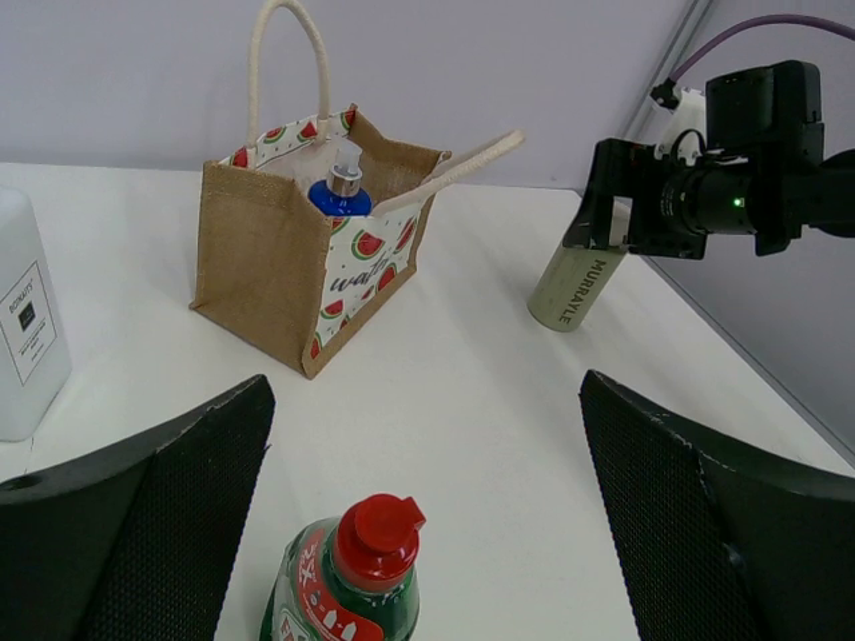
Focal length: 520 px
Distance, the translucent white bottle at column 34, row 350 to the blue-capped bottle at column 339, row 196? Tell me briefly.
Straight line: 24.4 centimetres.
